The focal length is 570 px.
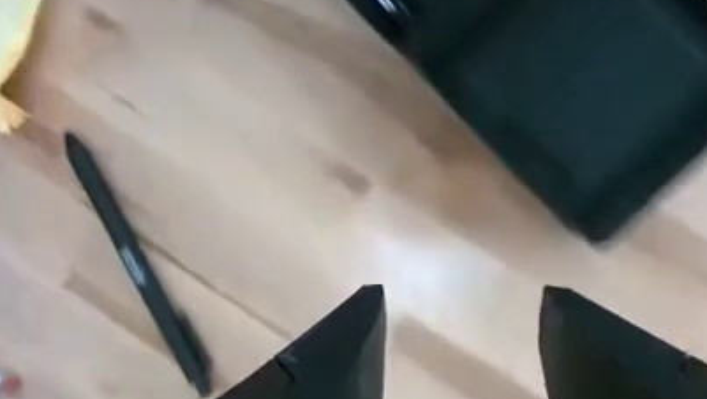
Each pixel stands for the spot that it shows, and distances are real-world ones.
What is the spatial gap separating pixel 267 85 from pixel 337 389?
0.736 ft

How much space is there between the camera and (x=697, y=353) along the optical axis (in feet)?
0.769

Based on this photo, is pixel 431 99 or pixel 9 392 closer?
pixel 431 99

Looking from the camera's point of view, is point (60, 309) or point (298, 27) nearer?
point (298, 27)

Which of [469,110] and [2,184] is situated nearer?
[469,110]

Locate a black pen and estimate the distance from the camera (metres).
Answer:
(140,265), 0.289 metres

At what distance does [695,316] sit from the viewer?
0.234m

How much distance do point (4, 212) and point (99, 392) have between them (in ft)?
0.343

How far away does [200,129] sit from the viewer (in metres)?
0.285

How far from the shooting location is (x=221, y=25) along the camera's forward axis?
27.8cm

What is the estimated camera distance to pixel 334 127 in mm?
268

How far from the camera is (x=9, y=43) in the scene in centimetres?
28.9

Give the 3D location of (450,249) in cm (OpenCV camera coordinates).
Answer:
(4.5, 2.3, 25.9)

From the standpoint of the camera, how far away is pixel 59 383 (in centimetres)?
31.5

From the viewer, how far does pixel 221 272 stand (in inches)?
11.33

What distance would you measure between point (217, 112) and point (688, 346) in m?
0.241

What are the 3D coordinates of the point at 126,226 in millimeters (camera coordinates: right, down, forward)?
(-109, 14, 293)

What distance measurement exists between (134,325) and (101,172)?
0.257 ft
